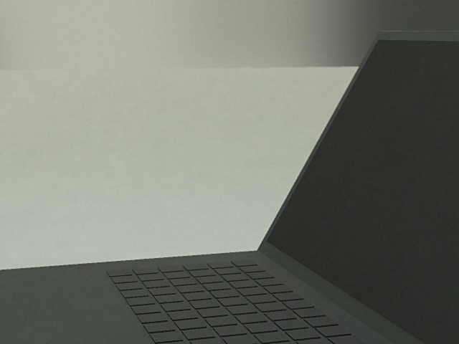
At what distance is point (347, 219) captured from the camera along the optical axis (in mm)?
649

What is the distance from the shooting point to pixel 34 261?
77.5cm

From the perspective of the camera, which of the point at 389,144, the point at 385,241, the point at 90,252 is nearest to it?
the point at 385,241

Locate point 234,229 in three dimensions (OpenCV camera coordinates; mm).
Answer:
(4, 54, 893)

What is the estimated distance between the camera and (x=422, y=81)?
2.141 ft

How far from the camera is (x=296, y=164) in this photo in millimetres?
1324

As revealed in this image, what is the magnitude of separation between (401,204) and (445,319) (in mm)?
112

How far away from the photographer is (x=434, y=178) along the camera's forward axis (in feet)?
1.892

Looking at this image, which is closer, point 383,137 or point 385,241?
point 385,241

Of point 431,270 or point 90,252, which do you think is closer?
point 431,270

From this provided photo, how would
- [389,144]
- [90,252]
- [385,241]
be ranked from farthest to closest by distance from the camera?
1. [90,252]
2. [389,144]
3. [385,241]

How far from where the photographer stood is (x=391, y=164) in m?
0.632

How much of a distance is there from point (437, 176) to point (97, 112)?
5.534ft

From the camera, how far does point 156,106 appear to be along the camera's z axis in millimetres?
2355

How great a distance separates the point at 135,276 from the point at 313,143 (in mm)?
919

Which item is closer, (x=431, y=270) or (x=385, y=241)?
(x=431, y=270)

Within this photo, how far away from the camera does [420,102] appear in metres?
0.640

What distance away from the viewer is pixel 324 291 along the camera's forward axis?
0.628m

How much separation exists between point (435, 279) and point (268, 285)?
155mm

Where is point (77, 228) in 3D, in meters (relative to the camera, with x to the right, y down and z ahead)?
(-0.145, 0.054, 0.901)

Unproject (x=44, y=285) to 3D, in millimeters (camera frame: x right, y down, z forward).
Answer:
(-128, 79, 656)

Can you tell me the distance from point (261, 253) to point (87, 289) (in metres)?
0.159
